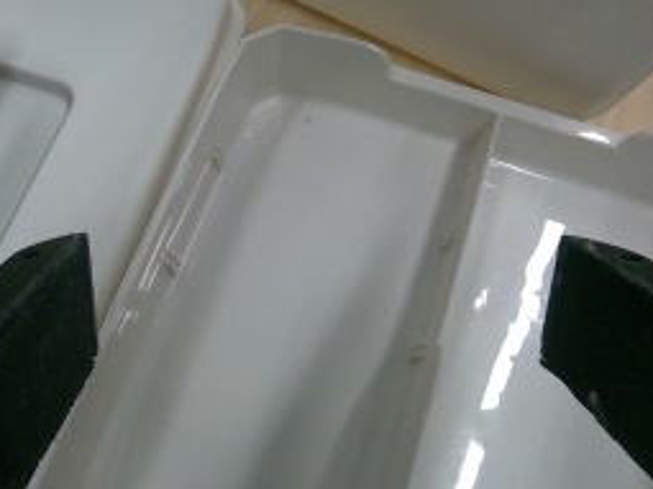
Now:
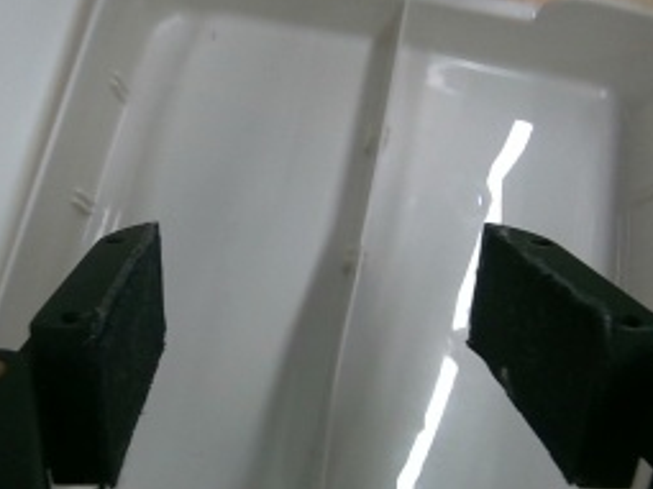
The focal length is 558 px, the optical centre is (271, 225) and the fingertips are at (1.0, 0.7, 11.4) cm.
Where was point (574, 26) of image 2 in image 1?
out of view
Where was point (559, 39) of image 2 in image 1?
[638, 168]
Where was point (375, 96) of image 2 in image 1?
[456, 196]
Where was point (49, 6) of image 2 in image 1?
[169, 81]
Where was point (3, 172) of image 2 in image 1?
[110, 229]
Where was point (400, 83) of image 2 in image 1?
[481, 187]
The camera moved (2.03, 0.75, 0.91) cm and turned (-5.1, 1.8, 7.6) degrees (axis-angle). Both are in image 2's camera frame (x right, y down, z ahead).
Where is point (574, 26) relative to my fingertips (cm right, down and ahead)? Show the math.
In image 1: out of view, so can't triangulate
Estimated depth ≈ 16.6 cm
Right of the camera = (x − centre x) × depth / focal length = (574 − 271) × 16.6 / 558 = 9.0 cm
Down from the camera = (y − centre y) × depth / focal length = (26 − 225) × 16.6 / 558 = -5.9 cm
From the fingertips = (right, down, depth) − fingertips = (9.0, -5.9, 16.6) − (1.0, 0.7, 11.4) = (8.0, -6.6, 5.2) cm
Between the fingers? no
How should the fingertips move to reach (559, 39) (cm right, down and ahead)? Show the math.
In image 1: (638, 168)
Lens distortion: small
With the camera's turn undone = (638, 168) rotated by (5.1, -1.8, -7.6) degrees = (605, 72)
Shift in x = 605 − 559 = 46 px
Pixels from centre = 605 − 271 = 334 px
Depth = (focal length × move right − pixels from centre × move ahead) / shift = (558 × 2.03 − 334 × 0.91) / 46 = (1132.74 − 303.94) / 46 = 828.8 / 46 = 18.0 cm
Right of the camera = (x − centre x) × depth / focal length = (559 − 271) × 18.0 / 558 = 9.3 cm
Down from the camera = (y − centre y) × depth / focal length = (39 − 225) × 18.0 / 558 = -6.0 cm
From the fingertips = (right, down, depth) − fingertips = (9.3, -6.0, 18.0) − (1.0, 0.7, 11.4) = (8.3, -6.7, 6.6) cm
Between the fingers? no
